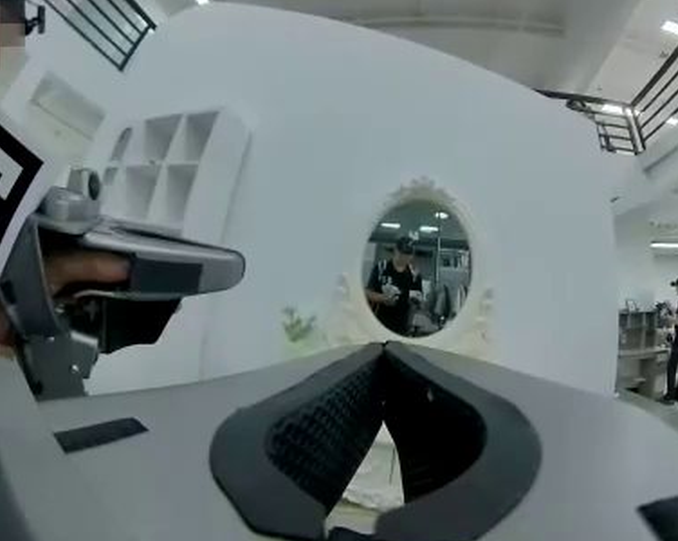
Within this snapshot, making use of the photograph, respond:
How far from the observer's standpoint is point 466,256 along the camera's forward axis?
101.3cm

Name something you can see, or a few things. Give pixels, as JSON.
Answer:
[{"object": "mirror", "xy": [419, 262]}]

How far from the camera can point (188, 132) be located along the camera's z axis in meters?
1.324

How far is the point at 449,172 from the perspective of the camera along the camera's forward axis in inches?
41.05

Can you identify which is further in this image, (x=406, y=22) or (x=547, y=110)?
(x=406, y=22)

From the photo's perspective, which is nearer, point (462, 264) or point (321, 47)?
point (462, 264)

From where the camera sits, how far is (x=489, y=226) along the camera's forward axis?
976 mm

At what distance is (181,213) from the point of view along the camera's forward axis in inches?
52.85

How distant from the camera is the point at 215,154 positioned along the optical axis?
1225 millimetres

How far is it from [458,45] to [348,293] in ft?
17.829

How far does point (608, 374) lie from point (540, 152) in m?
1.000

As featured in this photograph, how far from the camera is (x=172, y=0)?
2.974 m

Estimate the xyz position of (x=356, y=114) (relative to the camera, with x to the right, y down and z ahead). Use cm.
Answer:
(7.2, -77.7, 121.3)

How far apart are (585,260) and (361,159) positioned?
3.532 feet

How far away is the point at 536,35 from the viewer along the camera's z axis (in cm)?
285.8

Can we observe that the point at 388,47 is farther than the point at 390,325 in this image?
Yes

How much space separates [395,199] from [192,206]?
91.2 centimetres

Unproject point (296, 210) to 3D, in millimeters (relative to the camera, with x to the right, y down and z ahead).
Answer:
(-201, -276, 1244)
